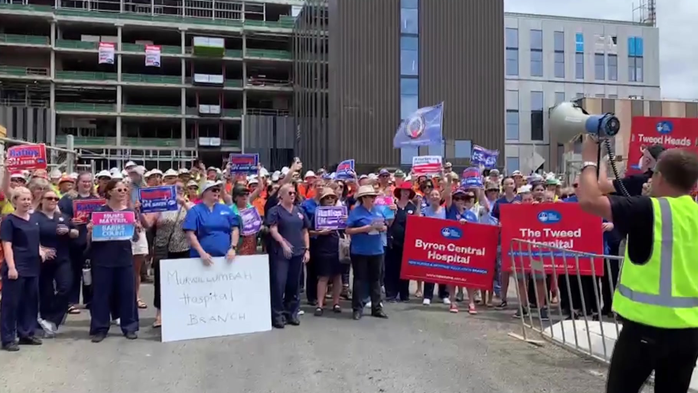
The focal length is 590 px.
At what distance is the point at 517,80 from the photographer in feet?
168

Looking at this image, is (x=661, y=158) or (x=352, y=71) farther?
(x=352, y=71)

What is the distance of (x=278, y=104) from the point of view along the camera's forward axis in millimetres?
51978

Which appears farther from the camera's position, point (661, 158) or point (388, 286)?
point (388, 286)

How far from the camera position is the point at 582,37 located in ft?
171

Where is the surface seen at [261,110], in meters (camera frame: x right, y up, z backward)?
(-7.60, 7.44, -51.07)

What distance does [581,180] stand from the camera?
3.09 m

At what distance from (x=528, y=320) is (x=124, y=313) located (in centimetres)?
517

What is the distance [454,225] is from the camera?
862cm

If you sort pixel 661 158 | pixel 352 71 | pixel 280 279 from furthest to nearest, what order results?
pixel 352 71 > pixel 280 279 > pixel 661 158

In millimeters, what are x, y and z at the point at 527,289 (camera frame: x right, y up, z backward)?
(2495, -1293, -8247)

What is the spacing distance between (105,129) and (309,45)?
63.8 ft

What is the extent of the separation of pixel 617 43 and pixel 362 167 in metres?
30.0

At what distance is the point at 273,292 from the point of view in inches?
296

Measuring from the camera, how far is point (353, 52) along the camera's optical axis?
37.8 metres

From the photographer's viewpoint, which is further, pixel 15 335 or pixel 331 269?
pixel 331 269

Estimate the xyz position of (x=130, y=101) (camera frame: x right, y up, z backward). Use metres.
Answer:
(-18.90, 8.19, -51.05)

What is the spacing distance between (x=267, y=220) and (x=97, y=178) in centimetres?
376

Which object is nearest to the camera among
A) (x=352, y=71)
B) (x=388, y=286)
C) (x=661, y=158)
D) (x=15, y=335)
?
(x=661, y=158)

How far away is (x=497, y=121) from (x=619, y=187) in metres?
36.4

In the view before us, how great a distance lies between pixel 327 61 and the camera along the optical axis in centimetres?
4010

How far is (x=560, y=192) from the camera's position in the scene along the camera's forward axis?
10520 millimetres

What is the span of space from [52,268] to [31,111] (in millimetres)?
44734
